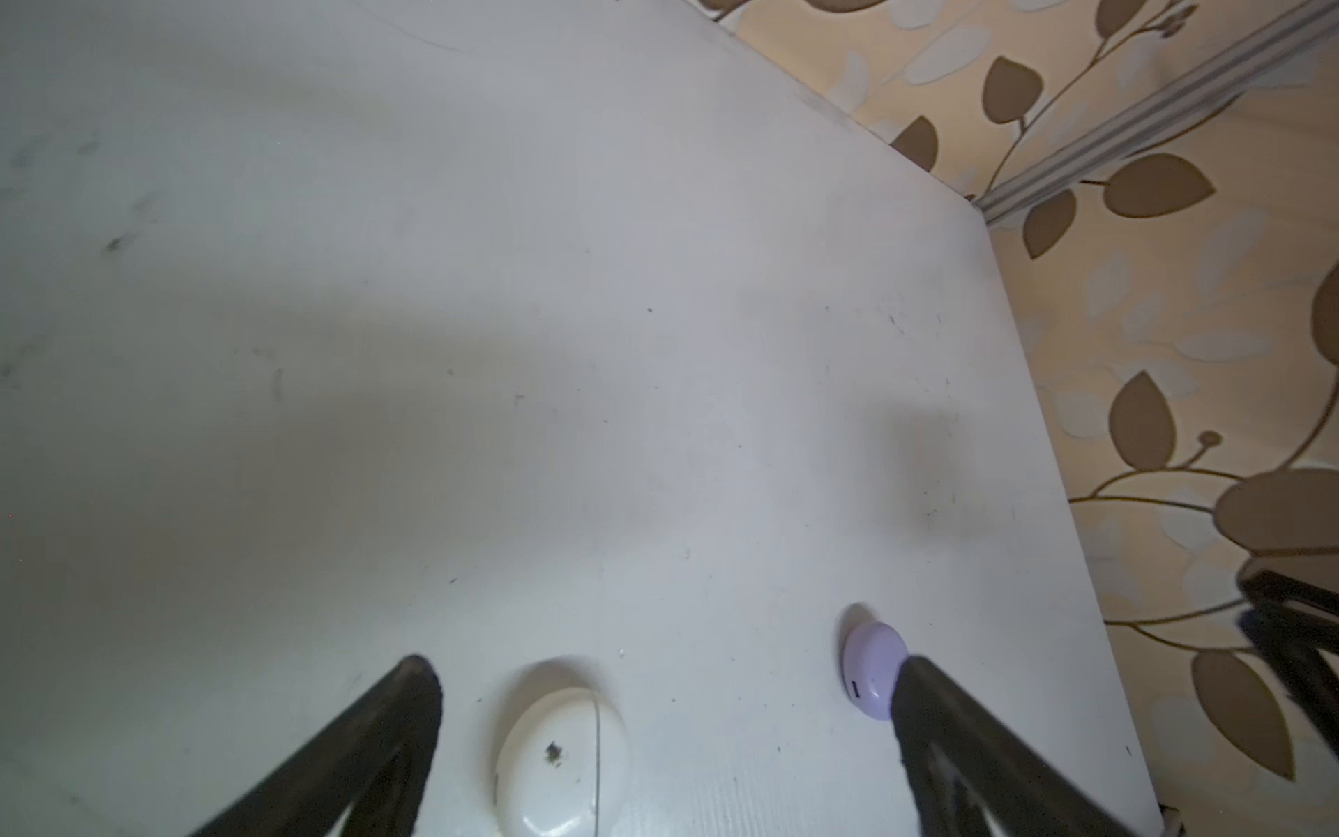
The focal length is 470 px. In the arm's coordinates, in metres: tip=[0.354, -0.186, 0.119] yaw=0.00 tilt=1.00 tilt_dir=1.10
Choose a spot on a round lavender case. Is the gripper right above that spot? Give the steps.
Round lavender case: pixel (876, 649)
Going straight down, the gripper lands at: (498, 658)
Offset right in the picture ≈ 0.214 m
Offset up in the picture ≈ -0.004 m
Picture right, in the arm's axes = (cos(yaw), sin(yaw)) = (cos(0.00), sin(0.00)) = (1.000, 0.000)
Picture up, in the arm's axes = (-sin(yaw), cos(yaw)) = (0.000, 1.000)
Move = offset right × picture right + offset up × picture up = 0.214 × (1.000, 0.000) + (-0.004) × (0.000, 1.000) = (0.214, -0.004) m
Target = tip + move = (0.354, -0.186) + (0.214, -0.004) = (0.568, -0.190) m
Distance to move = √(0.214² + (-0.004)²) = 0.214 m
Lined up (within 0.02 m)? 0.214 ≥ 0.02, so no
